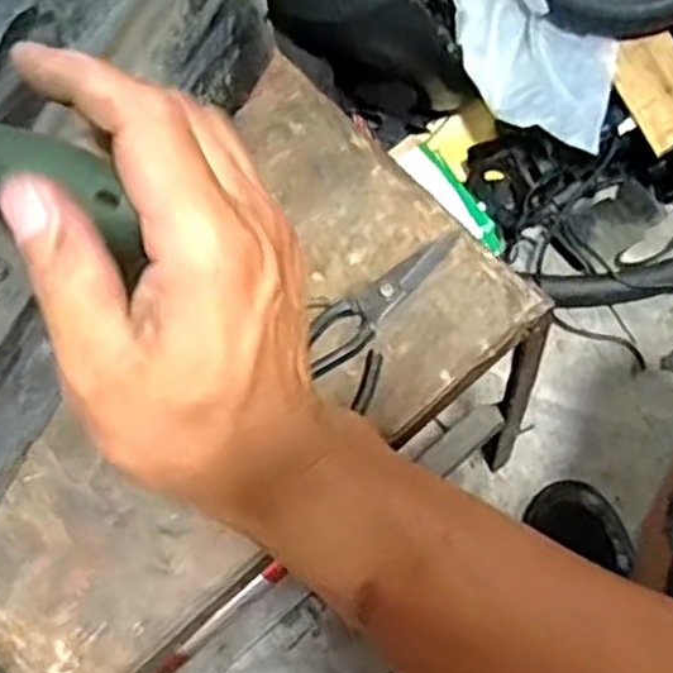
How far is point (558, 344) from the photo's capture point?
90.0 centimetres

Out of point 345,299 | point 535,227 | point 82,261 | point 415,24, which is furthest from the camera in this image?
point 535,227

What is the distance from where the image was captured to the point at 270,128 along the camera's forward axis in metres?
0.567

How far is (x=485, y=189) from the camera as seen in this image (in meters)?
0.943

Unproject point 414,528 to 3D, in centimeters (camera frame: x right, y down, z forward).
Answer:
(2.6, 6.3, 29.6)

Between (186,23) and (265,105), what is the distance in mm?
112

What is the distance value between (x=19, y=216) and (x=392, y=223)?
290 mm

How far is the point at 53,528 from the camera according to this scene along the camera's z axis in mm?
494

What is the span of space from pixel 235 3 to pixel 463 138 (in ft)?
1.682

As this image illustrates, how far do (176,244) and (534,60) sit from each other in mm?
705

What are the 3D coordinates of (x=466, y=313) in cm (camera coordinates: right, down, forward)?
(7.4, -1.3, 51.4)

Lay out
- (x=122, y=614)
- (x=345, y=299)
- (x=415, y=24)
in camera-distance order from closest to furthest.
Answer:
(x=122, y=614) → (x=345, y=299) → (x=415, y=24)

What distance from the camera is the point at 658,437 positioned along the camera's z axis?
0.859 metres

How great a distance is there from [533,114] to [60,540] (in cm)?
58.7

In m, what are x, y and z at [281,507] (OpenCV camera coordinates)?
(-0.017, 0.055, 0.293)

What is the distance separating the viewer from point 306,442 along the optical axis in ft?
0.978

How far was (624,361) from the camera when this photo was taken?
89.0 centimetres

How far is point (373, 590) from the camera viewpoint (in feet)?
0.972

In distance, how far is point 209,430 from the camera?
28.1cm

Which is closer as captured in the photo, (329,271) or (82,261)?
(82,261)

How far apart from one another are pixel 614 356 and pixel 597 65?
0.286 m

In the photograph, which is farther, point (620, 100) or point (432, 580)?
point (620, 100)

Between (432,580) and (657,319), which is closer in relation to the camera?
(432,580)
